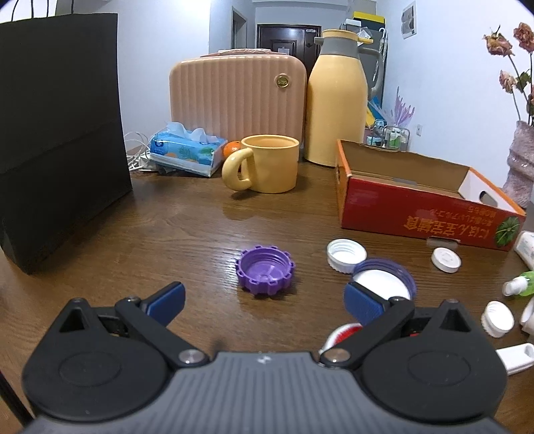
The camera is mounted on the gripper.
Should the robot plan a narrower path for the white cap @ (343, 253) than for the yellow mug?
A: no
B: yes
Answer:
B
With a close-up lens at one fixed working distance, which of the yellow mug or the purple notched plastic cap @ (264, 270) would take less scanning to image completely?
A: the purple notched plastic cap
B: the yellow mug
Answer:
A
